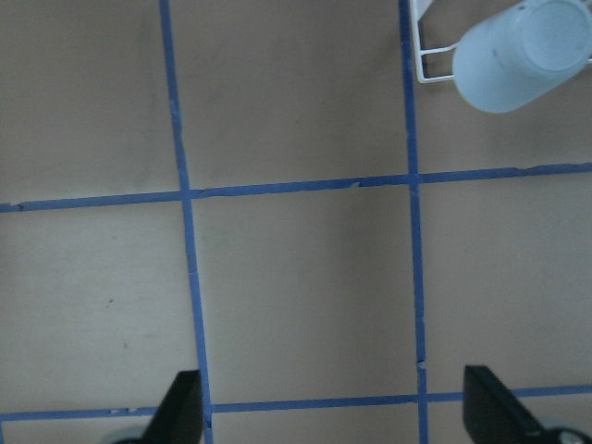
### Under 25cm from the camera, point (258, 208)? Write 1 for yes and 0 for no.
0

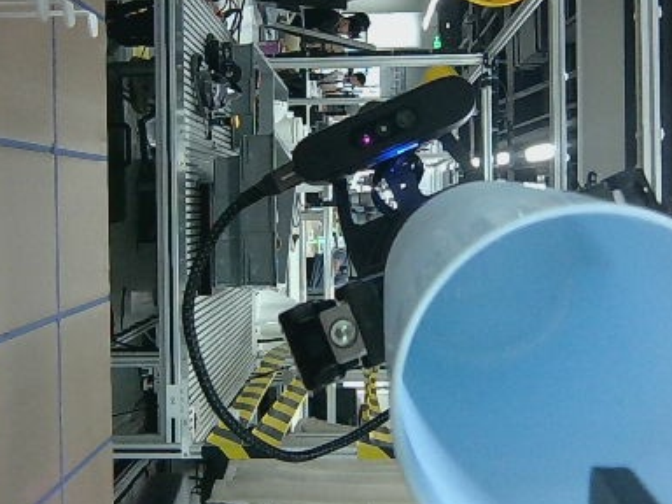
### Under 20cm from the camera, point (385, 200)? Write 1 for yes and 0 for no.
0

